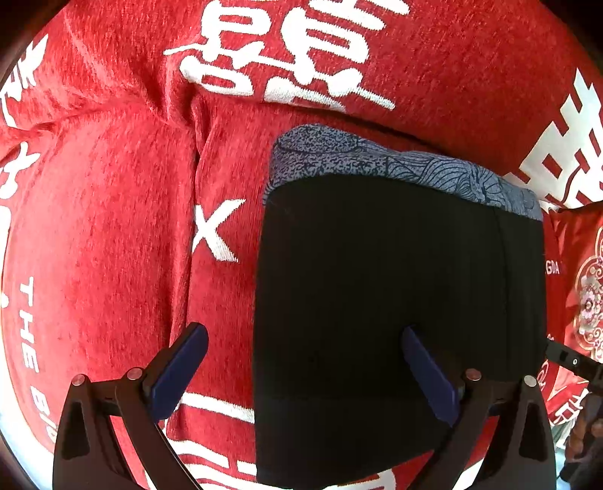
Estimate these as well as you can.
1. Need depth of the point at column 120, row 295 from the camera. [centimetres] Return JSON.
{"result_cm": 14.0}
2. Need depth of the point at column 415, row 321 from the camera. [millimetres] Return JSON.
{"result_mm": 114}
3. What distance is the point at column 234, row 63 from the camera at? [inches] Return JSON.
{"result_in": 4.7}
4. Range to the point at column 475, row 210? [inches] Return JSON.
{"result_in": 5.3}
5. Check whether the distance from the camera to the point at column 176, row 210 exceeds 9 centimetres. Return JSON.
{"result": true}
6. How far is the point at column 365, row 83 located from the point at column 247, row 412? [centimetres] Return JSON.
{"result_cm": 25.6}
